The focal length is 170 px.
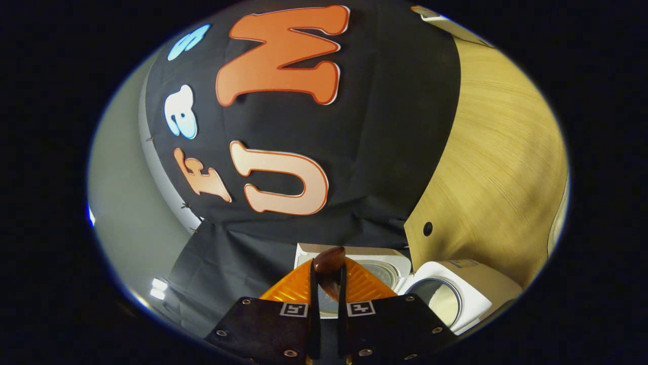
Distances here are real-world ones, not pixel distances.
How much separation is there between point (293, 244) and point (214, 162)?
2.073 ft

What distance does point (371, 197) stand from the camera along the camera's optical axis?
1.775ft

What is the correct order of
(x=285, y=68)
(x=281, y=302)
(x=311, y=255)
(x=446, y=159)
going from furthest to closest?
(x=446, y=159), (x=285, y=68), (x=311, y=255), (x=281, y=302)

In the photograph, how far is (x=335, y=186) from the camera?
1.616 ft

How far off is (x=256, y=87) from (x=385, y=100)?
0.985 feet

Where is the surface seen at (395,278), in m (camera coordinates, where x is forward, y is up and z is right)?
(0.239, -0.196, 0.131)

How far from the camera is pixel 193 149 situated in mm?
467

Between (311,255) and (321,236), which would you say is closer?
(311,255)

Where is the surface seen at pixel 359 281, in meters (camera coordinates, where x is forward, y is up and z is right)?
(0.093, -0.074, 0.023)

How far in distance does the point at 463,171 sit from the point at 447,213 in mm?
154

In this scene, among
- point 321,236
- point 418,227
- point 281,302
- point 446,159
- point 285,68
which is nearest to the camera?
point 281,302

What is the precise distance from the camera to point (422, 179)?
1.564 ft

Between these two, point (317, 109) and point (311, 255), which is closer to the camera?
point (311, 255)

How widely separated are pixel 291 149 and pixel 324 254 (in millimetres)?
351

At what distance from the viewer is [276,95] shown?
0.30 m

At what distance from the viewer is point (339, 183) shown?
1.592 ft

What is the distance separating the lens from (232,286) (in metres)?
0.62

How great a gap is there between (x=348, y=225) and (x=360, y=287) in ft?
2.21

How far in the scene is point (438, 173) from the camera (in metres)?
0.45

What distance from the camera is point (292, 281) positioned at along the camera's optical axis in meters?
0.09

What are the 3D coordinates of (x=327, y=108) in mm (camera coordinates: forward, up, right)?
(326, 200, 2)

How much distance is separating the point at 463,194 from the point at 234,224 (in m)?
1.19
